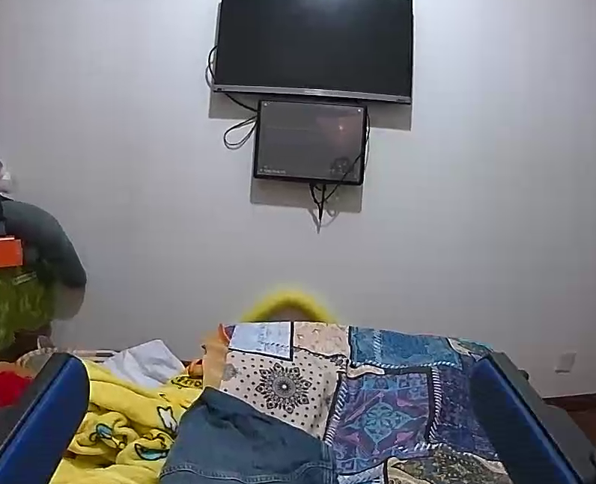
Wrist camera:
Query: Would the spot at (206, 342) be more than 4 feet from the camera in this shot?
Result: no
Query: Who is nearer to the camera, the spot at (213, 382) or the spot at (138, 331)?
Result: the spot at (213, 382)
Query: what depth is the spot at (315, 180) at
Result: 5.3 feet
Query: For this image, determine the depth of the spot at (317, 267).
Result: 5.7 feet
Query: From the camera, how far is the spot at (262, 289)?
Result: 5.8 feet
